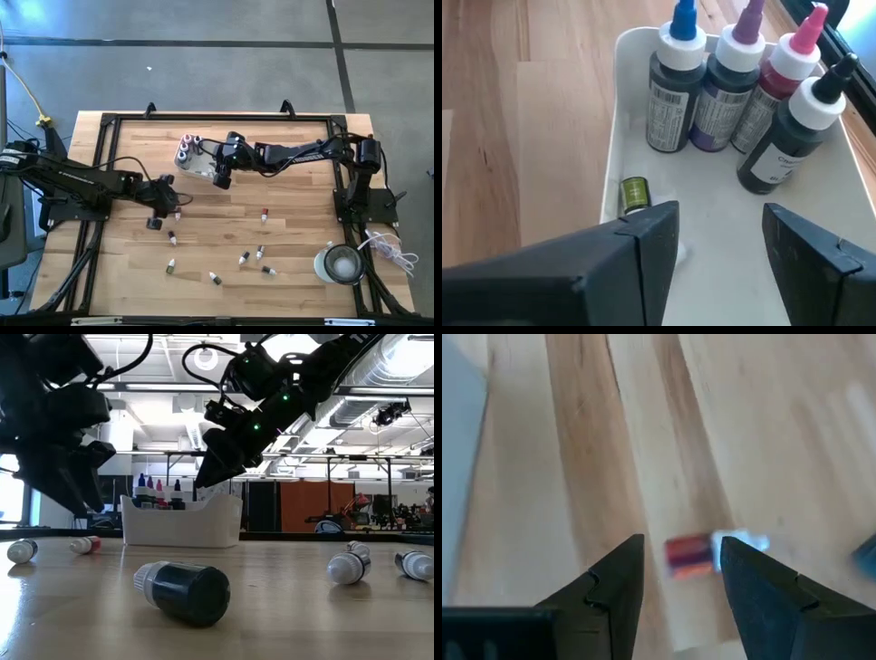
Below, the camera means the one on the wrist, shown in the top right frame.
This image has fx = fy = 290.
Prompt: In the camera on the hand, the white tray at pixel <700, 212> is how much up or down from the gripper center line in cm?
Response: 5.4 cm down

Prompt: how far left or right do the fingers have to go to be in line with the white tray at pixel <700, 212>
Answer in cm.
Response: 0.8 cm to the left

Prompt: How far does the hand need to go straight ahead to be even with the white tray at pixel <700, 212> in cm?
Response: ~9.1 cm

